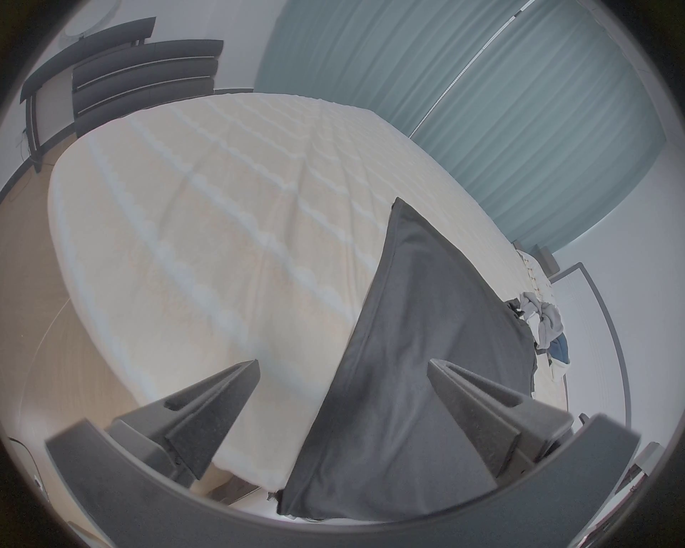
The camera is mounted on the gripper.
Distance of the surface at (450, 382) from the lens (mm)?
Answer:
about 67 millimeters
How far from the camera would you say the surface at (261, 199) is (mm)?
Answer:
about 186 millimeters
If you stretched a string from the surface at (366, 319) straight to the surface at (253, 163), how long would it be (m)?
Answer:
about 0.239 meters
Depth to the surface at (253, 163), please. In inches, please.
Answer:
about 8.2 inches
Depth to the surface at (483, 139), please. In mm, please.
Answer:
about 952 millimeters
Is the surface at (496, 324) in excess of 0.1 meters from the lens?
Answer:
yes
